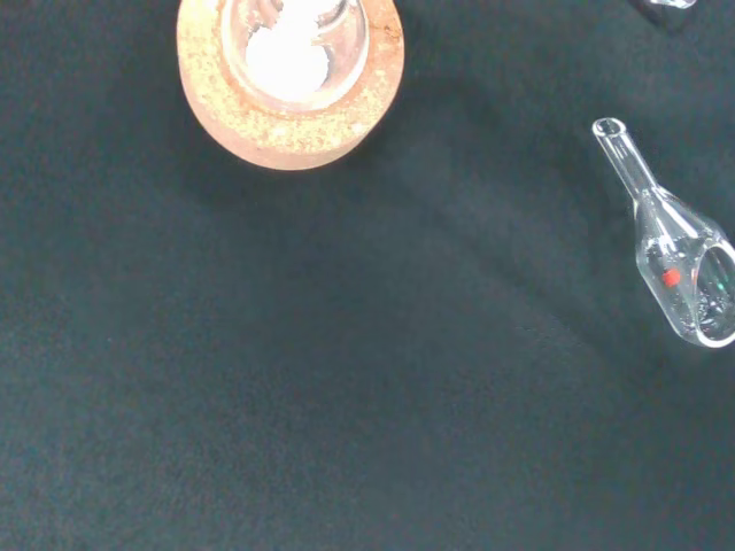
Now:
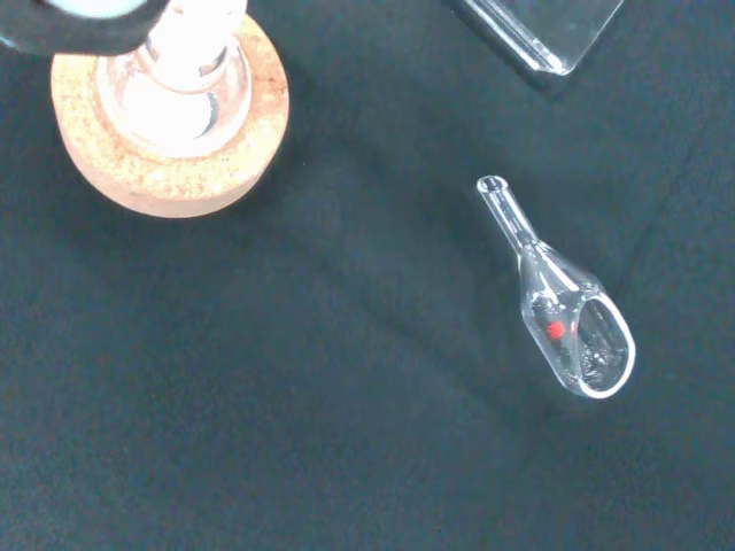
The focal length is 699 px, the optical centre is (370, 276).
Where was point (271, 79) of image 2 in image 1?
[387, 27]
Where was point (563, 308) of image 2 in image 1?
[682, 256]
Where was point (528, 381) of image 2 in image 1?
[641, 329]
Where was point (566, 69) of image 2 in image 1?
[687, 2]
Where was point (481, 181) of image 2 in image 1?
[597, 124]
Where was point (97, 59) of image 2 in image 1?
[220, 12]
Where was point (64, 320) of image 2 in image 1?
[194, 271]
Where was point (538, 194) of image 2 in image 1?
[655, 135]
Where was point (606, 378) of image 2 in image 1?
[723, 326]
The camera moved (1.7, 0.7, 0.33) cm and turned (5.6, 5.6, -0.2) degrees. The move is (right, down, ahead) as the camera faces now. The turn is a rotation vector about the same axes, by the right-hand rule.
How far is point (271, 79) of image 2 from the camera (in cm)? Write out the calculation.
Match in image 1: (387, 27)
Lens distortion: small
Corrected for the turn = (387, 27) rotated by (-5.6, -5.6, 0.2) degrees = (320, 101)
Parallax in x = 320 - 271 = 49 px
Pixels from centre = 320 - 370 = -50 px
Depth = (focal length · move right - pixels from centre · move ahead) / parallax = (699 · 1.7 - (-50) · 0.33) / 49 = (1188.3 - (-16.5)) / 49 = 1204.8 / 49 = 24.6 cm
